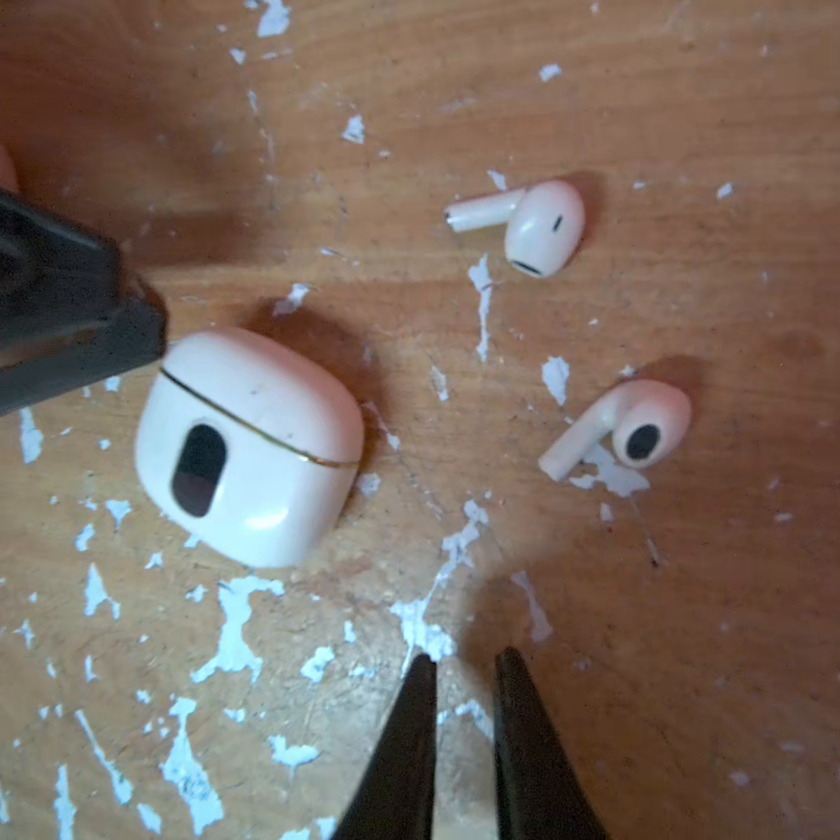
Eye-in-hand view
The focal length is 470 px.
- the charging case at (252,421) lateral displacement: 4.6cm left
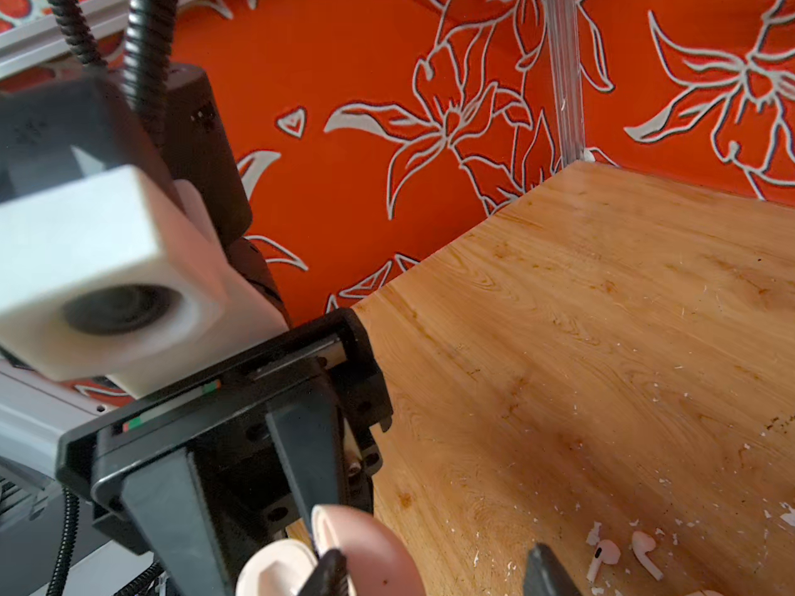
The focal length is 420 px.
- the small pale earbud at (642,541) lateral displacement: 15.6cm right
